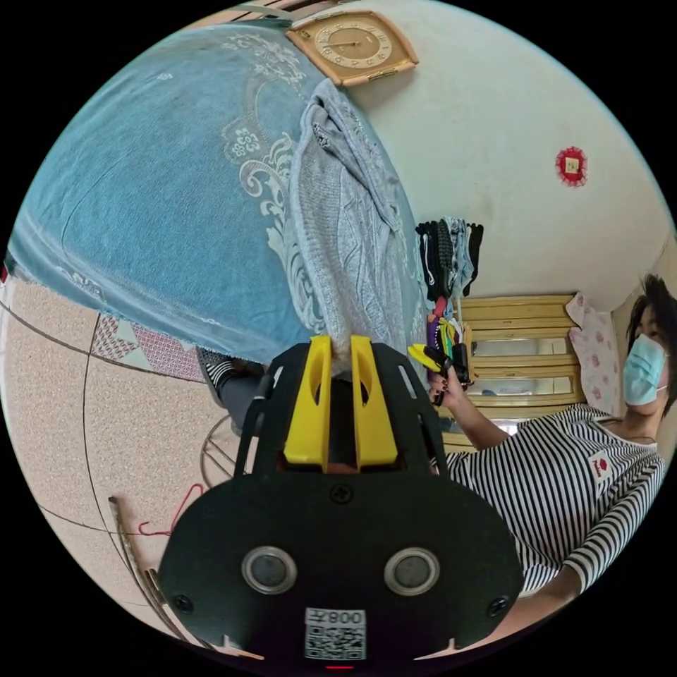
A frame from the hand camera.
Operator: What's the spatial distance between the spot at pixel [335, 235] and the spot at pixel [201, 401]?
A. 0.819m B. 1.841m C. 1.228m
Robot: A. 0.819m
Operator: What's the spatial distance between the spot at pixel [401, 247] and the spot at pixel [424, 223]?
A. 0.414m B. 0.670m
Robot: B. 0.670m
Operator: What's the spatial distance between the spot at pixel [293, 312] and the spot at pixel [278, 259]?
A. 0.077m B. 0.033m C. 0.051m
Robot: A. 0.077m
Operator: camera distance: the spot at pixel [401, 247] less than the spot at pixel [167, 284]?
A. No B. Yes
Robot: A. No
Operator: Which is the more faraway one, the spot at pixel [293, 312] or the spot at pixel [424, 223]?
A. the spot at pixel [424, 223] B. the spot at pixel [293, 312]
Robot: A. the spot at pixel [424, 223]
Operator: checking depth order, the spot at pixel [278, 259] or the spot at pixel [201, 401] nearer the camera?
A. the spot at pixel [278, 259] B. the spot at pixel [201, 401]
Robot: A. the spot at pixel [278, 259]
Operator: Determine whether the spot at pixel [335, 235] is positioned at a distance of less than 0.3m from the camera.
A. Yes B. No
Robot: B. No
